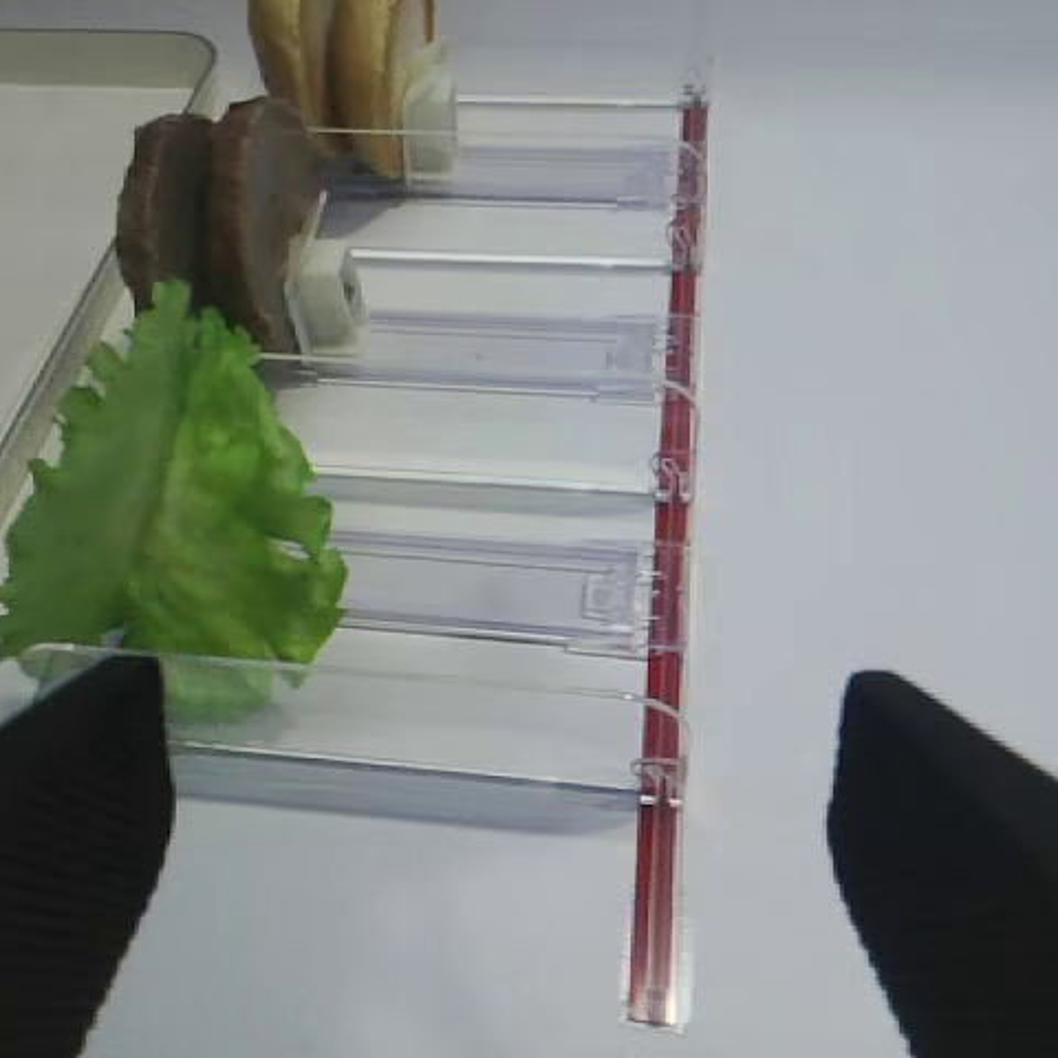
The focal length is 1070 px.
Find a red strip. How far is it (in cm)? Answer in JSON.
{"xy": [660, 821], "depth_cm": 29.5}
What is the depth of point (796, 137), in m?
0.477
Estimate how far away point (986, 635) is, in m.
0.322
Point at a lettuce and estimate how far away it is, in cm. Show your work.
Pixel: (175, 534)
Edges: (161, 651), (166, 283)
Size in the image = √((166 − 161)² + (651 − 283)²) = 368 px
True size ≈ 10.4 cm
Distance = focal length × true size ÷ size in the image = 1070 × 10.4 ÷ 368 = 30.2 cm
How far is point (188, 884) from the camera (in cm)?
29.3
